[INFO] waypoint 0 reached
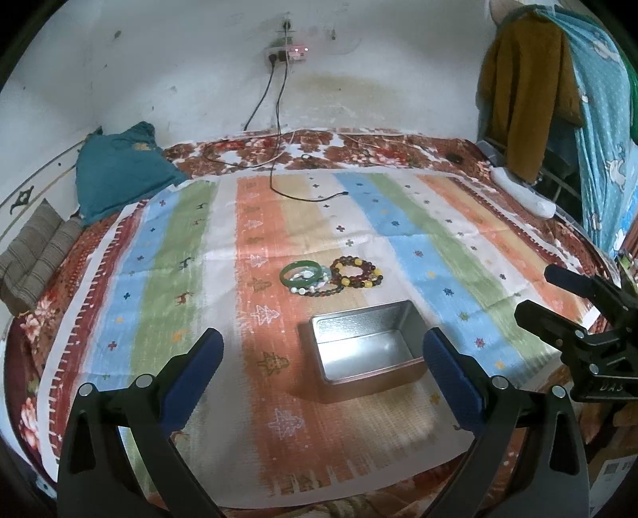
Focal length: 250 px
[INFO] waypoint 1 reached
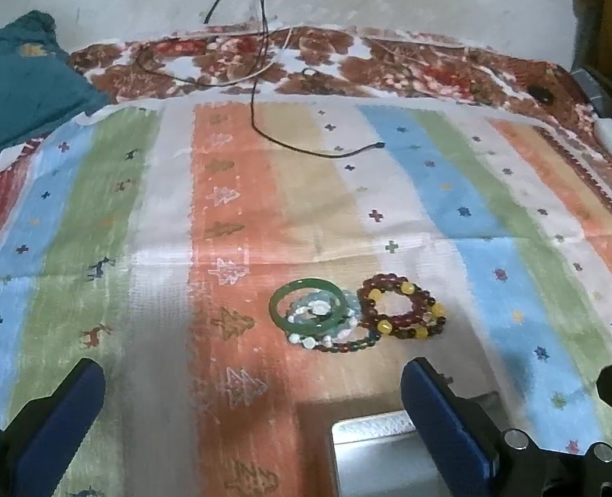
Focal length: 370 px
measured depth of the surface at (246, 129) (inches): 22.6
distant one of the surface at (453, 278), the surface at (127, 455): surface at (453, 278)
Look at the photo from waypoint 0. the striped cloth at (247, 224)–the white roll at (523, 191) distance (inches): 44.8
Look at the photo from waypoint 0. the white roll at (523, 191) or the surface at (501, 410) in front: surface at (501, 410)
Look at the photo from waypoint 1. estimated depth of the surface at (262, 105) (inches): 25.4
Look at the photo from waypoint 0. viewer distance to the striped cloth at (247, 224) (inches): 21.1
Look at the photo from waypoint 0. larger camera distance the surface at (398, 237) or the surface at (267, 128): surface at (267, 128)
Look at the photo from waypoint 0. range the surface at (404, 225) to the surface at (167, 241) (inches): 22.1
